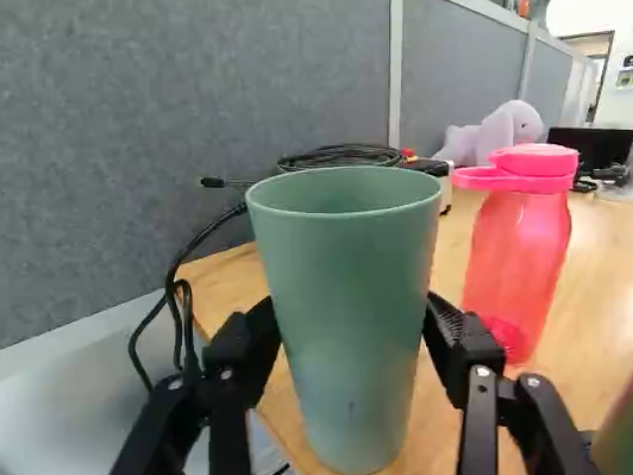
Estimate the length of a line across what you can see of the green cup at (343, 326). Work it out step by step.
True size ≈ 17.6 cm
Edges: (343, 167), (343, 473)
Size in pixels = 473 − 167 = 306 px
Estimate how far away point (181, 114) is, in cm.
39.1
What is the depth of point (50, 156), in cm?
31.4
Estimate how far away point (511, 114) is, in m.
0.654
